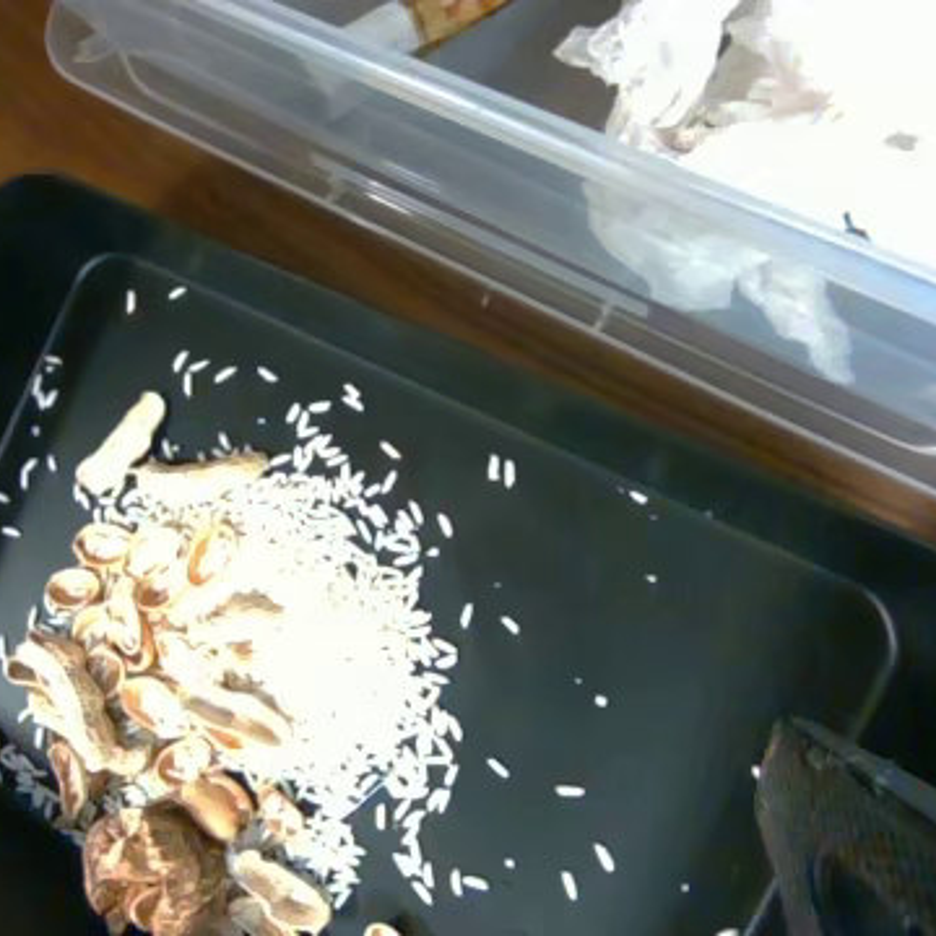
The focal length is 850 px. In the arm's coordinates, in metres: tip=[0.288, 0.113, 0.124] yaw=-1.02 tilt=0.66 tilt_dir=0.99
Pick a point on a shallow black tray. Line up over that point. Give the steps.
Shallow black tray: pixel (809, 620)
Going straight down, the gripper lands at: (513, 665)
Error right in the image ≈ 0.069 m
Error up in the image ≈ 0.013 m
Image right, in the arm's axes = (cos(yaw), sin(yaw)) = (cos(-1.02), sin(-1.02)) = (0.523, -0.852)
Image up, in the arm's axes = (-sin(yaw), cos(yaw)) = (0.852, 0.523)
Move = error right * image right + error up * image up = 0.069 * (0.523, -0.852) + 0.013 * (0.852, 0.523) = (0.047, -0.052) m
New position = tip + move = (0.288, 0.113) + (0.047, -0.052) = (0.335, 0.061) m
Distance to move = sqrt(0.047^2 + (-0.052)^2) = 0.070 m
Lined up before the move (within 0.02 m)? 0.070 >= 0.02, so no
